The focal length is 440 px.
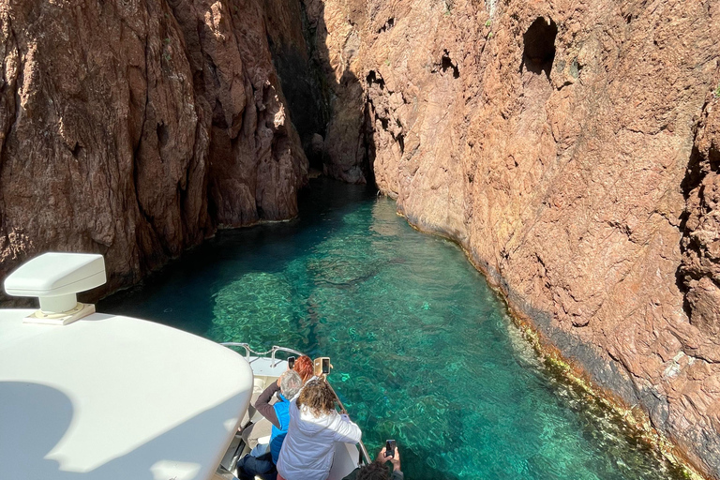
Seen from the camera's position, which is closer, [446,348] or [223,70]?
[446,348]

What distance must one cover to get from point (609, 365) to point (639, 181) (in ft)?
8.92

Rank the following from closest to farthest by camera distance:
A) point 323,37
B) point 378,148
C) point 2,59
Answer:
1. point 2,59
2. point 378,148
3. point 323,37

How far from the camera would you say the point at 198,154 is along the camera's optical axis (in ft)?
45.3

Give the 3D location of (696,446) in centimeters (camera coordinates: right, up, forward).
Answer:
(383, -236, 506)

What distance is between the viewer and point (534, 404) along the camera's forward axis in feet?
21.3

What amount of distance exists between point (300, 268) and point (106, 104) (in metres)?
6.15

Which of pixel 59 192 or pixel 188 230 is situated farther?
pixel 188 230

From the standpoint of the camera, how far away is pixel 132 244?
1077 cm

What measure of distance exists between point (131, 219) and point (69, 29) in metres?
4.22

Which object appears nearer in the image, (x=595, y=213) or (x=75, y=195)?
(x=595, y=213)

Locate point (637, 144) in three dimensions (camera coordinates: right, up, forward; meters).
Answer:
(4.14, 1.42, 6.61)

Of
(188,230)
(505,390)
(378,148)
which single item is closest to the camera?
(505,390)

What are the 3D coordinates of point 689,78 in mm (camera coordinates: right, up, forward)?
(4407, 2163, 5938)

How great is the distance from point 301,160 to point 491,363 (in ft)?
65.2

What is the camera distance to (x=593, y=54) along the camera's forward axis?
26.9 feet

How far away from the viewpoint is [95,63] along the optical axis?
9844 millimetres

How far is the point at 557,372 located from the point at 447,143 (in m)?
10.5

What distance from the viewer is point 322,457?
3531 millimetres

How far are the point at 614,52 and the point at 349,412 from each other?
288 inches

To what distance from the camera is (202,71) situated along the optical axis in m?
15.1

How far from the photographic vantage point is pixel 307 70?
1326 inches

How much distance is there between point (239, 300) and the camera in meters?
10.2
